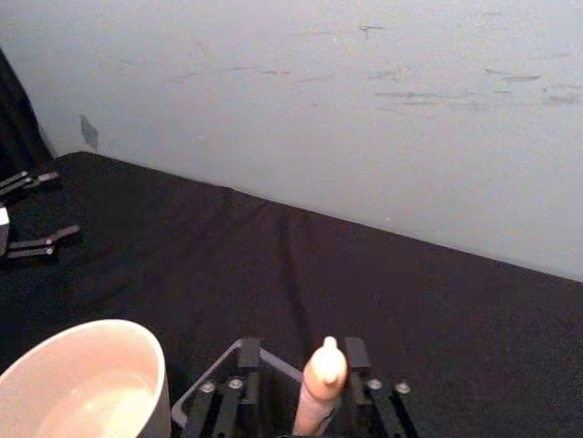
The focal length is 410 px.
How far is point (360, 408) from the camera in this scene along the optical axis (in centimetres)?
12.9

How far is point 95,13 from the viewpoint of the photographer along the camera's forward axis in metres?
0.58

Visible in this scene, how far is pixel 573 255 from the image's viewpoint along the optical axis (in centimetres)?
37.3

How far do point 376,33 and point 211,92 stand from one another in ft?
0.81

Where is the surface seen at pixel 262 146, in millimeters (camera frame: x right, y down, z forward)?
(-38, -95, 531)

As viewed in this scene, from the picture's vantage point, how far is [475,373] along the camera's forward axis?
1.032 ft

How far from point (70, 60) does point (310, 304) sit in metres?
0.60

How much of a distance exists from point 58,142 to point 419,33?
83.9 cm

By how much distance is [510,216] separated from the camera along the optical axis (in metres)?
0.39

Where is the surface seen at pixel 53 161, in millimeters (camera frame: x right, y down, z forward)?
(-485, -117, 813)

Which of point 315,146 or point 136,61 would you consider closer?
point 315,146

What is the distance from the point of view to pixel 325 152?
0.48m

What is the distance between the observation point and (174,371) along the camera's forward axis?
1.164 ft

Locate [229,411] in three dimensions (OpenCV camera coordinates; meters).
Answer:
(-0.019, 0.058, 0.120)

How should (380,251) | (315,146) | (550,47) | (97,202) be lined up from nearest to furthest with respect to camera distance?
(550,47) < (380,251) < (315,146) < (97,202)

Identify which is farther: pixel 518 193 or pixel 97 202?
pixel 97 202

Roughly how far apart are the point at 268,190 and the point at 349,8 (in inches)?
10.50

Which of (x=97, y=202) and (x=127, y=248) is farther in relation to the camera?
(x=97, y=202)

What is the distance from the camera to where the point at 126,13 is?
54.1 centimetres

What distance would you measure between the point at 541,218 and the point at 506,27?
17.0 cm

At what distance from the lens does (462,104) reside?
357mm

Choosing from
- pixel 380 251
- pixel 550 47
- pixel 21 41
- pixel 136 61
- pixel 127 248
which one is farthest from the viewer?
pixel 21 41

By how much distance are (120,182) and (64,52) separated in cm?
24.1
